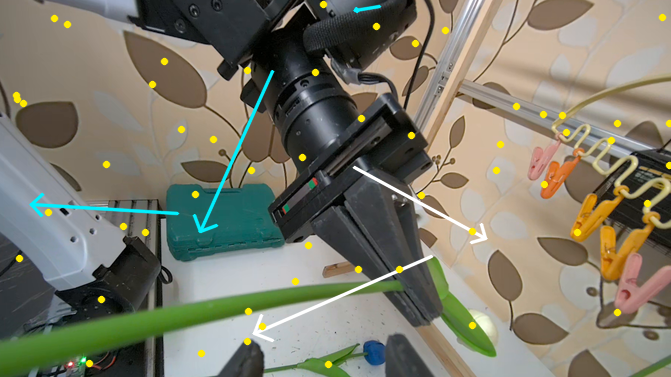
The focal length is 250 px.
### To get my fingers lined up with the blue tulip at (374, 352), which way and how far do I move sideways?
9.2 cm to the right

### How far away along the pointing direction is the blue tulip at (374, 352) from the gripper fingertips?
about 22.0 cm

